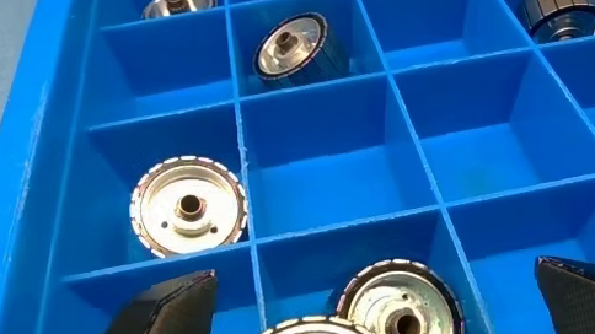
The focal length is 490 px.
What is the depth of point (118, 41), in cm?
20.8
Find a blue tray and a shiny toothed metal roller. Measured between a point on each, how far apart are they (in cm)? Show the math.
Blue tray: at (473, 149), depth ~ 20.1 cm
Shiny toothed metal roller: at (299, 53), depth ~ 20.1 cm
Difference in the image plane ~ 8.2 cm
Depth difference = 20.1 - 20.1 = 0.0 cm
Distance = sqrt(difference in the image plane**2 + depth difference**2) = sqrt(8.2**2 + 0.0**2) = 8.2 cm
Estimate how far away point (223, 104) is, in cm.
17.4
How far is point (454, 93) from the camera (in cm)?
19.0
